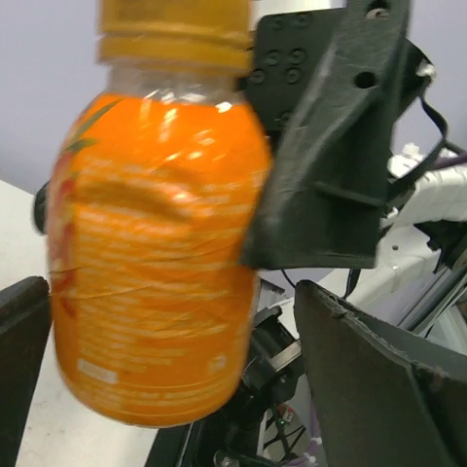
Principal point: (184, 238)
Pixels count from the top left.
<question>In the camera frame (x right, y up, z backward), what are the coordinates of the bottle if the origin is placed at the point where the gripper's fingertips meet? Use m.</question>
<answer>(0.000, 0.034, 0.053)</answer>
